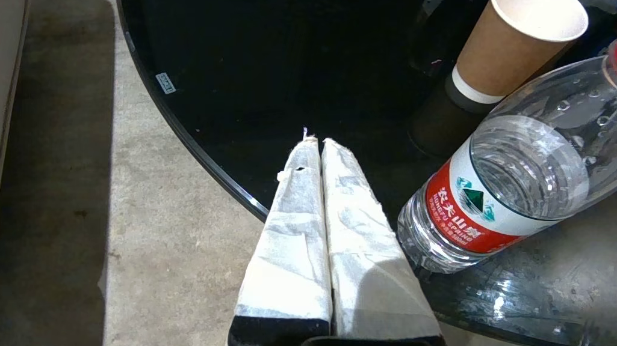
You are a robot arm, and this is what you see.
From the camera, how far is the spot at pixel (x=141, y=152)? (in millimeters) Use a full sentence. Answer: Looking through the camera, the spot at pixel (x=141, y=152) is about 782 mm away.
Which is the closer of the two, the spot at pixel (x=501, y=265) or the spot at pixel (x=331, y=20)? Use a full sentence. Answer: Between the spot at pixel (x=501, y=265) and the spot at pixel (x=331, y=20), the one more in the foreground is the spot at pixel (x=501, y=265).
For my depth test, please say which of the spot at pixel (x=417, y=63) and the spot at pixel (x=26, y=48) is the farther object. Use a full sentence. Answer: Comparing the spot at pixel (x=417, y=63) with the spot at pixel (x=26, y=48), the object at greater depth is the spot at pixel (x=26, y=48).
